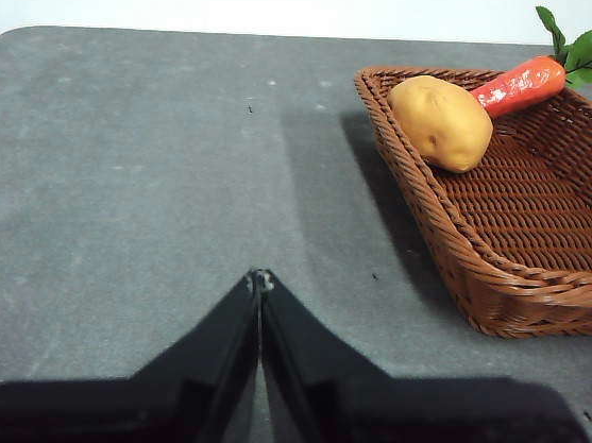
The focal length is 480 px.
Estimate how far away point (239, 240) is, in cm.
32.4
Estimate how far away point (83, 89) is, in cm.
51.4
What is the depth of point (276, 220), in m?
0.346
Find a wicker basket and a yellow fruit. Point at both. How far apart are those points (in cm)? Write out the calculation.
Wicker basket: pixel (505, 225), depth ≈ 34.0 cm
Yellow fruit: pixel (446, 124), depth ≈ 36.2 cm
Offset across the image ≈ 8.1 cm
Depth offset = 36.2 − 34.0 = 2.2 cm
Distance = √(offset across the image² + depth offset²) = √(8.1² + 2.2²) = 8.4 cm
